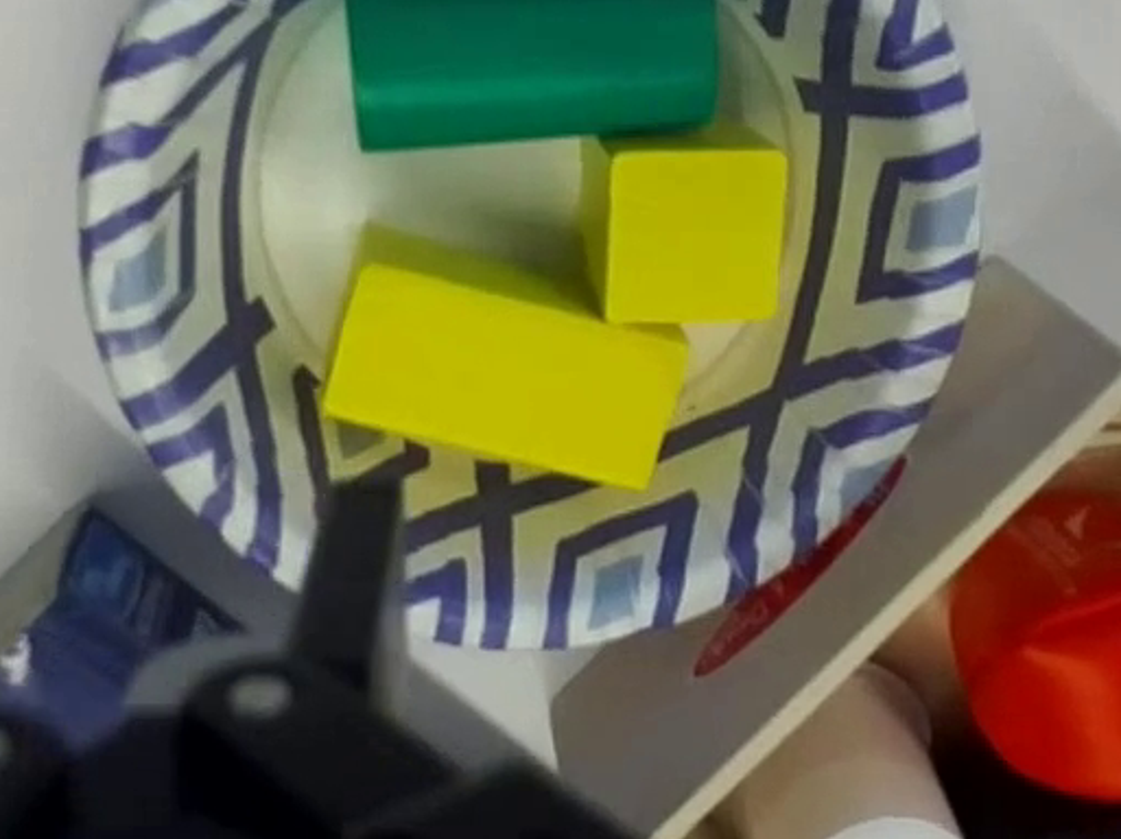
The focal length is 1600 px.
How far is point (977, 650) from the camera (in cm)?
31.7
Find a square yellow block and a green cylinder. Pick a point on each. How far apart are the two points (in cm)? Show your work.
Square yellow block: pixel (693, 232), depth ≈ 27.6 cm
Green cylinder: pixel (534, 53), depth ≈ 26.2 cm
Gap in the image plane ≈ 3.9 cm
Depth gap = 27.6 - 26.2 = 1.4 cm
Total distance = sqrt(gap in the image plane^2 + depth gap^2) = sqrt(3.9^2 + 1.4^2) = 4.1 cm
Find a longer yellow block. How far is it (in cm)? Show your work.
Position in the image: (508, 370)
Edge pixels: (338, 318), (676, 409)
Span in the image = sqrt((676 - 338)^2 + (409 - 318)^2) = 350 px
Physical span ≈ 6.3 cm
Distance = focal length * physical span / span in the image = 1600 * 6.3 / 350 = 28.8 cm
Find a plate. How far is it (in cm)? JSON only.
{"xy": [149, 245], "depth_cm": 24.8}
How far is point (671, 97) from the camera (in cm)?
27.0
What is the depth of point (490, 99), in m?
0.264
